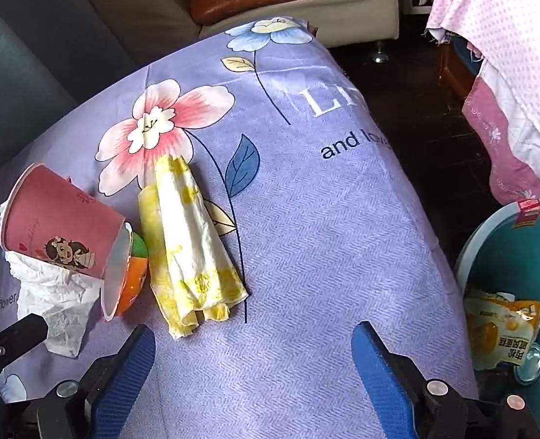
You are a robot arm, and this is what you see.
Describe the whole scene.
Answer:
A purple cloth printed with flowers and words covers a surface, and a few items, including a pink cup and a yellow-and-white folded piece, lie on its left side. Dark gripper fingers reach in from the bottom edge. To the right are a teal container with a yellow packet inside, some pink patterned fabric and a dark floor.
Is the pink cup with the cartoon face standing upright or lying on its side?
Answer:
The pink cup is lying on its side.
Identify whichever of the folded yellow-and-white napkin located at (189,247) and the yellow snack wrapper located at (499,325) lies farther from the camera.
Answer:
The yellow snack wrapper.
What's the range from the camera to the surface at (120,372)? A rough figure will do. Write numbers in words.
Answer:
Eight centimetres.
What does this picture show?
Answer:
It shows a gripper over a purple floral cloth with a pink cup, a crumpled white tissue and a folded yellow-and-white item on it, next to a teal bin.
